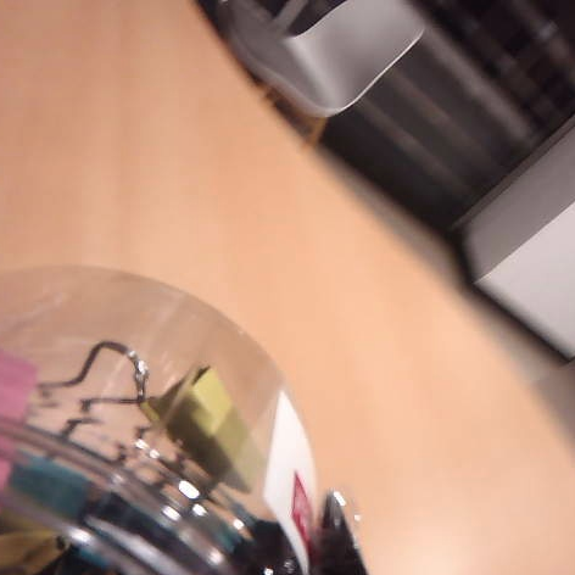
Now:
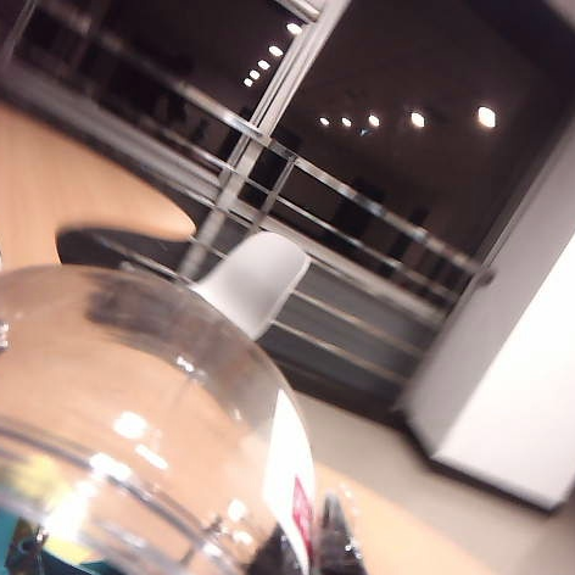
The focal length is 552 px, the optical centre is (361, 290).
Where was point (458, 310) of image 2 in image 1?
[558, 136]
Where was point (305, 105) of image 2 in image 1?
out of view
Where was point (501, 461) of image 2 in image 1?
[541, 298]
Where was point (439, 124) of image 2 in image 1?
out of view
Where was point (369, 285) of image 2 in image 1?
[472, 82]
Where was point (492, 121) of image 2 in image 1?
out of view
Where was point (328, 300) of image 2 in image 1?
[422, 89]
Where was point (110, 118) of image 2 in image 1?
out of view
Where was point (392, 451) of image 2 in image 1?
[441, 260]
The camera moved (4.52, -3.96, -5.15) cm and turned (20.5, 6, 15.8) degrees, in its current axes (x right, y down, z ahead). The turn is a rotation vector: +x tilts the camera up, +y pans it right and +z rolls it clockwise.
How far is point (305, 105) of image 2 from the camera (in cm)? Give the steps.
Same point in image 1: out of view, so can't triangulate
Depth ≈ 292.4 cm
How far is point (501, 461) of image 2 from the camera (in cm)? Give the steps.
Same point in image 1: (541, 298)
Lens distortion: small
Corrected for the turn = (541, 298) rotated by (-20.5, -6, -15.8) degrees = (510, 455)
Shift in x = 510 - 501 = 9 px, too small to triangulate
Depth ≈ 334.4 cm
